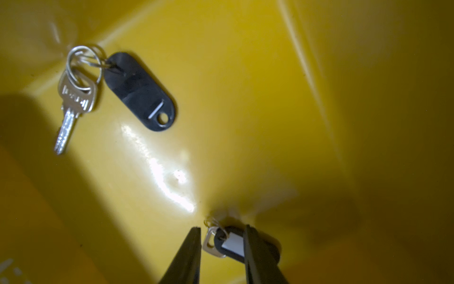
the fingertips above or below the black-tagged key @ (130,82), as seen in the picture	below
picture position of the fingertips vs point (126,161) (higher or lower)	lower
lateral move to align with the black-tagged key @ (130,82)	left 55 mm
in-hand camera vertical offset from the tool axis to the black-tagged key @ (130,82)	up 76 mm
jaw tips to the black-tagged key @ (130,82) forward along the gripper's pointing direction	36 mm
